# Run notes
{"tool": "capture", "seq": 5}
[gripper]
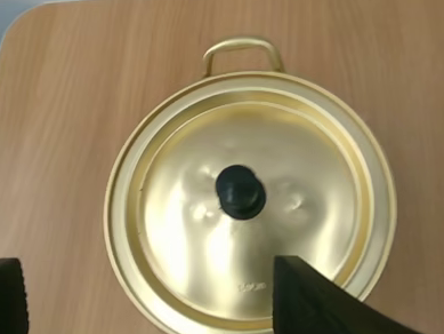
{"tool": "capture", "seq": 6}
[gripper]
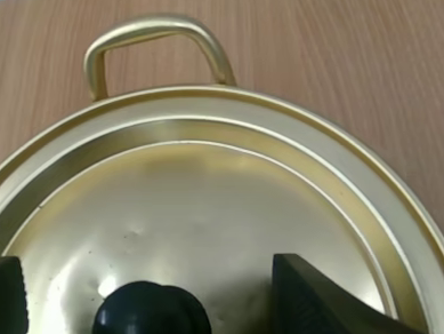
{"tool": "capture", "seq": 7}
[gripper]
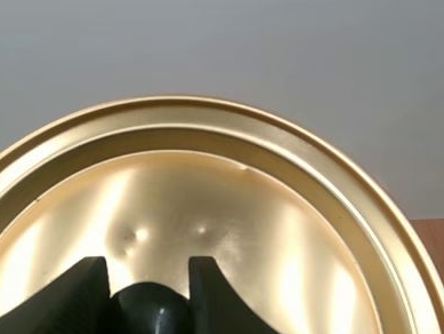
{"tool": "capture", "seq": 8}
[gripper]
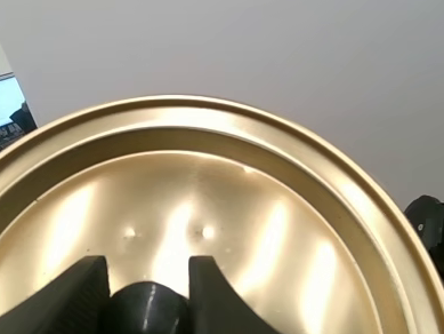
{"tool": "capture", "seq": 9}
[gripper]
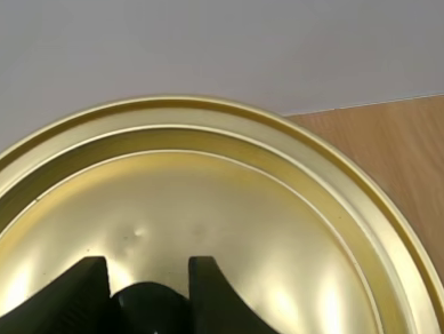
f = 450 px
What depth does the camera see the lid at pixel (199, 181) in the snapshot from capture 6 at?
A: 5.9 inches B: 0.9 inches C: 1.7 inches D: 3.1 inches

A

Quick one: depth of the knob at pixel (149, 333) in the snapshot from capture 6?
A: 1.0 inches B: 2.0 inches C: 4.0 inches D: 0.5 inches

C

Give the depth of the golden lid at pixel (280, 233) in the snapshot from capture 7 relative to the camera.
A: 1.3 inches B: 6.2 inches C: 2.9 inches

B

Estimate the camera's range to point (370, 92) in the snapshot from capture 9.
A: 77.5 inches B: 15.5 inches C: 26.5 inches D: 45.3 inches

B

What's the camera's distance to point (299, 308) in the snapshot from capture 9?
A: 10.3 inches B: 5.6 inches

B

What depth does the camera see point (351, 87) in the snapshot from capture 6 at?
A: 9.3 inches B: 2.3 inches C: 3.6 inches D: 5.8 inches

A

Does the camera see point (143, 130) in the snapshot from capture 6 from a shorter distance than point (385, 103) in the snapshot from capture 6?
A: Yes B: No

A

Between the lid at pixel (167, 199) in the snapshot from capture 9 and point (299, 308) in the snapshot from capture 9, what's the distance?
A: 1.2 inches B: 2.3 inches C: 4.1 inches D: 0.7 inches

B

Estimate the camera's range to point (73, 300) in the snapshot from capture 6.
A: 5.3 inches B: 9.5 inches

A

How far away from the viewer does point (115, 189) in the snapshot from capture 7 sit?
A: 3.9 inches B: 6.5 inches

B

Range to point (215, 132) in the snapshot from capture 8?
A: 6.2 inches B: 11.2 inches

A

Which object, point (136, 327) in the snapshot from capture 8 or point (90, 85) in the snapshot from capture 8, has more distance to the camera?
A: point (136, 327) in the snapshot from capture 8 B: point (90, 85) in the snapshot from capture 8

B

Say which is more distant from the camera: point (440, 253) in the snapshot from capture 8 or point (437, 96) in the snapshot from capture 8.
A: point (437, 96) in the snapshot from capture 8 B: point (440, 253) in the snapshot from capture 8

A

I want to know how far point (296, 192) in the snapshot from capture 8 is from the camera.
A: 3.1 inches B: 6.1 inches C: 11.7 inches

B

